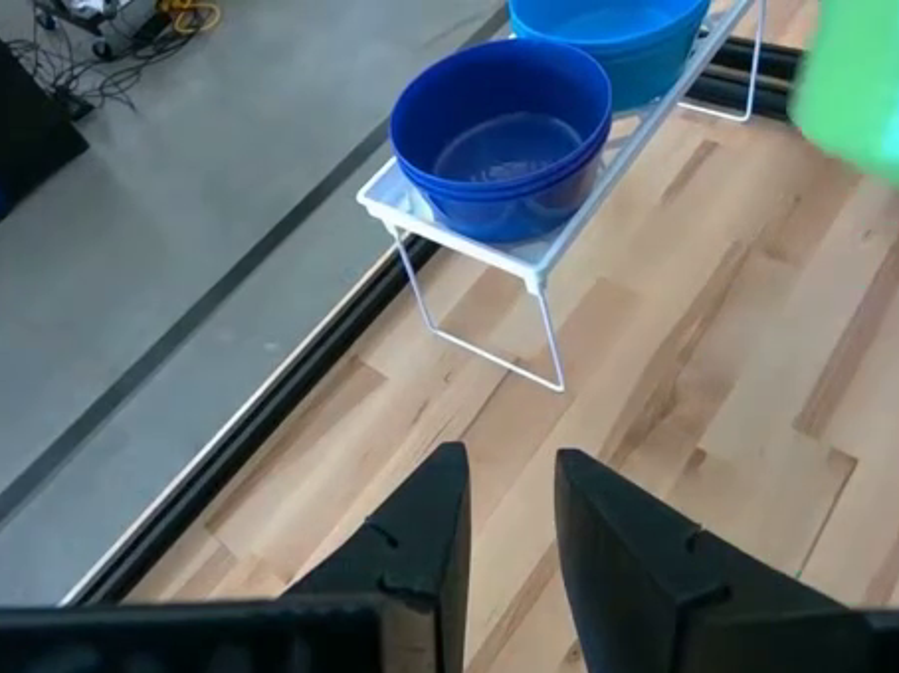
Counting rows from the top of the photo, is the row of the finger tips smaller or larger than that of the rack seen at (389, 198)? larger
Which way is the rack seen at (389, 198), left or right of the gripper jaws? left
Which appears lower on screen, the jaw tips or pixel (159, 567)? pixel (159, 567)
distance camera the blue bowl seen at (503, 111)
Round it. 16 in
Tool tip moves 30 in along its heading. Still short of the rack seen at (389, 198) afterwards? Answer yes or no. no
